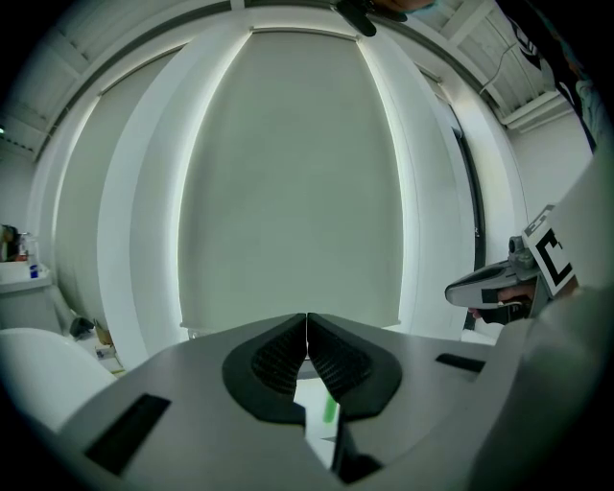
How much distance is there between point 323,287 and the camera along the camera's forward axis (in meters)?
0.444

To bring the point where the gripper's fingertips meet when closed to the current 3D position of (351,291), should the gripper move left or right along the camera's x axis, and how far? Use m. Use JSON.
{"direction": "right", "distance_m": 0.138}

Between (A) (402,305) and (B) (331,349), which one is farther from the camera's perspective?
(A) (402,305)

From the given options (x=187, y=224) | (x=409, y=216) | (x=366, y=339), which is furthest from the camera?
(x=409, y=216)

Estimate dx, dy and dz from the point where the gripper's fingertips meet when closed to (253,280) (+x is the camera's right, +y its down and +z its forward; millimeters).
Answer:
(-171, 58, 311)

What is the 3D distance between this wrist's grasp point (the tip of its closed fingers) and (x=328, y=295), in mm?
358

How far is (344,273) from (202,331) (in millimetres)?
532

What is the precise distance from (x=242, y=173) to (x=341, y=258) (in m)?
0.418

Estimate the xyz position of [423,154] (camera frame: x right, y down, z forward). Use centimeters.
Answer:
(40.7, -31.4, 37.9)

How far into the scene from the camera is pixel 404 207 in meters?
0.475

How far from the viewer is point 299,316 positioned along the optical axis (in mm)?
100

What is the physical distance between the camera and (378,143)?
468mm

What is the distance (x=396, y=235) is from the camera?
47.4 centimetres

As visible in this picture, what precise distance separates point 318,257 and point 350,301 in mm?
188

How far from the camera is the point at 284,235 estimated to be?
43.0cm

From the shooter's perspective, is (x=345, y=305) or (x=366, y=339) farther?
(x=345, y=305)

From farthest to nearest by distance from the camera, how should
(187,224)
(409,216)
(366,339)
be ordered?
(409,216) > (187,224) > (366,339)

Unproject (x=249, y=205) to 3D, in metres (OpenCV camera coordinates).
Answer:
(-0.175, -0.118, 0.418)

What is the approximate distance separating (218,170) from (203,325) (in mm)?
531

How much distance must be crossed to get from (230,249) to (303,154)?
385 millimetres

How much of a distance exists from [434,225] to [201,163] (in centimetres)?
79.4

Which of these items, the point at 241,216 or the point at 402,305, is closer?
the point at 241,216

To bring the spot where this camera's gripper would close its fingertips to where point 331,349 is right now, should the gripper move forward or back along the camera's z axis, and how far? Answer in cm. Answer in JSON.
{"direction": "back", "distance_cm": 3.4}

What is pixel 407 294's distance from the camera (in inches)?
18.08

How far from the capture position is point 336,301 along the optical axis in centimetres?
44.8

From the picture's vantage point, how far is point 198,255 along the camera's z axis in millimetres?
400

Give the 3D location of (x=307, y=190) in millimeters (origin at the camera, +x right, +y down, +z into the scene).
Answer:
(1, -169, 437)
